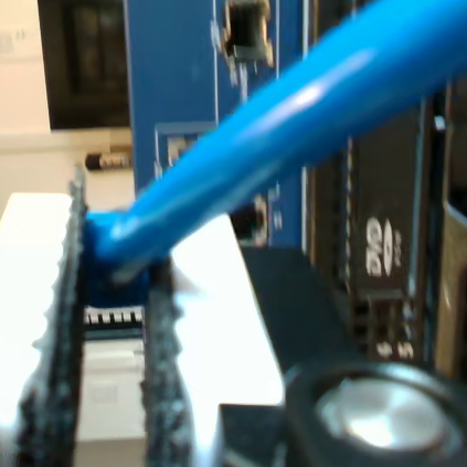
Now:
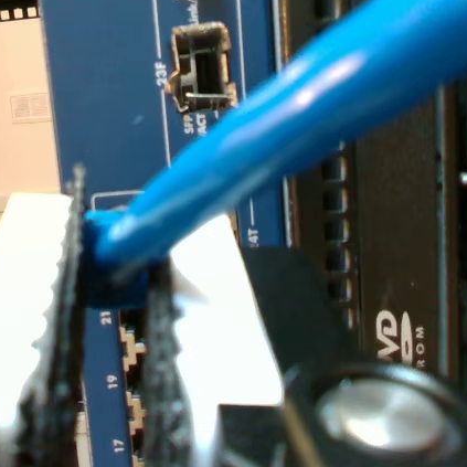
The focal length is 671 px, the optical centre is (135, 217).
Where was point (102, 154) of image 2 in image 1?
[163, 92]
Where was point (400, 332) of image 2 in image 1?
[383, 238]
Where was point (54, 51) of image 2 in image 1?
[131, 8]
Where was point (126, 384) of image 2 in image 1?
hidden
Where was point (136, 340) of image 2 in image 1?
hidden
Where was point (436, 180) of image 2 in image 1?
[419, 122]
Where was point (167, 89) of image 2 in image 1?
[218, 43]
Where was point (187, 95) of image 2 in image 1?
[233, 48]
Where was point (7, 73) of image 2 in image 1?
out of view
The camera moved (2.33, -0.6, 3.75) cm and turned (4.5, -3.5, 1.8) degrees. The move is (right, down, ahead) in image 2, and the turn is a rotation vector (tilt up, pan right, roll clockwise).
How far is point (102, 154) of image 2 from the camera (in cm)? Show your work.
Same point in image 1: (163, 92)
Lens distortion: small
Without the rotation = (163, 92) rotated by (-4.5, 3.5, -1.8) degrees = (201, 144)
Shift in x = 201 − 102 = 99 px
Pixels from centre = 201 − 135 = 66 px
Depth = (focal length × move right − pixels from centre × move ahead) / shift = (671 × 2.33 − 66 × 3.75) / 99 = (1563.43 − 247.5) / 99 = 1315.93 / 99 = 13.3 cm
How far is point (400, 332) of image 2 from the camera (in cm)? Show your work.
Same point in image 1: (383, 238)
Lens distortion: small
Without the rotation = (383, 238) rotated by (-4.5, 3.5, -1.8) degrees = (434, 283)
Shift in y = 283 − 332 = -49 px
Pixels from centre = 283 − 217 = 66 px
Depth = (focal length × move down − pixels from centre × move ahead) / shift = (671 × (-0.6) − 66 × 3.75) / (-49) = (-402.6 − 247.5) / (-49) = -650.1 / (-49) = 13.3 cm
